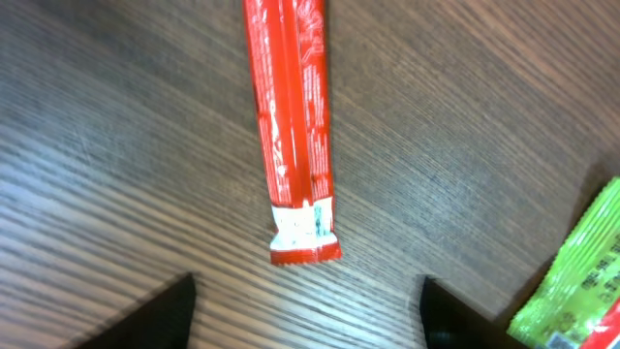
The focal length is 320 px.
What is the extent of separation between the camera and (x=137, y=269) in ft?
0.488

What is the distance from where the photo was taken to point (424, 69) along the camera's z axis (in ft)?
0.432

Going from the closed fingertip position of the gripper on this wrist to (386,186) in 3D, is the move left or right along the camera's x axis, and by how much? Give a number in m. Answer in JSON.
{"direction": "right", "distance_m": 0.037}

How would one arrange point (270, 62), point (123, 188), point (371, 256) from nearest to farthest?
point (270, 62), point (123, 188), point (371, 256)

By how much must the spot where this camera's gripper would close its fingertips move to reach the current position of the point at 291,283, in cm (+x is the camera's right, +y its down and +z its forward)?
(-0.8, 2.1, 6.6)

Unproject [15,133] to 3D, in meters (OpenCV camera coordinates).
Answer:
(-0.116, -0.016, 0.123)

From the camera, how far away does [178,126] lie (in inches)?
5.07

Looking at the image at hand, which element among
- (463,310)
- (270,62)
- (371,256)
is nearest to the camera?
(463,310)

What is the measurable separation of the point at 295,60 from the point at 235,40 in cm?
2.7

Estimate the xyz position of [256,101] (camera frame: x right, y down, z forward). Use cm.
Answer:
(-2.0, -2.8, 12.3)

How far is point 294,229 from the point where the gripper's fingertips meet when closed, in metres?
0.042

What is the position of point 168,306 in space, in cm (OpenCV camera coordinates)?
(-3.2, 3.0, 7.1)

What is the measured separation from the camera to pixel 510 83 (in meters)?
0.138

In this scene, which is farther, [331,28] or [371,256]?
[371,256]

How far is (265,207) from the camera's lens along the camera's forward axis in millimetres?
145

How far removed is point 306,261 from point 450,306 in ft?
0.249

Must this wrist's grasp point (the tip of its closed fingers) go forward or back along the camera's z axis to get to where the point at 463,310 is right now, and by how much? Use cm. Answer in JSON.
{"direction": "back", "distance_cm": 2.6}

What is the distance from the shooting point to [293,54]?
0.112 meters

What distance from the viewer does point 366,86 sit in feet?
0.431

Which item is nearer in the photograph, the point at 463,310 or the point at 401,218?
the point at 463,310

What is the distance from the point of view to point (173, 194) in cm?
13.8

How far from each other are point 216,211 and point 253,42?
0.075 meters

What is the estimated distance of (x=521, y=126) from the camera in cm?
14.5

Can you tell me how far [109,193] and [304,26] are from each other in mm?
107

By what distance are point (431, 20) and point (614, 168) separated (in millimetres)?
125

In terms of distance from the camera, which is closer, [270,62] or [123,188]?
[270,62]

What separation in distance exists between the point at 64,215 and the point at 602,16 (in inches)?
9.69
